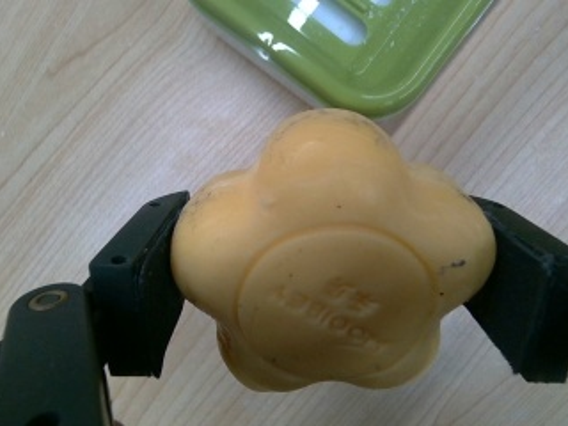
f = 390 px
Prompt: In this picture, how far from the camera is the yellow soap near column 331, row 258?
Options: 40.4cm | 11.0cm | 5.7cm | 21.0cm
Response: 5.7cm

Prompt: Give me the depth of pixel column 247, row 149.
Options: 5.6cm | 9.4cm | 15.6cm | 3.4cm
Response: 15.6cm

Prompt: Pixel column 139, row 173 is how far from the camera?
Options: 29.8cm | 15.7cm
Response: 15.7cm

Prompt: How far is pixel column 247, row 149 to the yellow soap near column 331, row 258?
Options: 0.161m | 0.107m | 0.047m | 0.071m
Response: 0.107m

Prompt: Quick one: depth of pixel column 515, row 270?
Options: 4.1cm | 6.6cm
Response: 6.6cm

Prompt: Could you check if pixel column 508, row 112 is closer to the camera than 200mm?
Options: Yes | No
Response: Yes

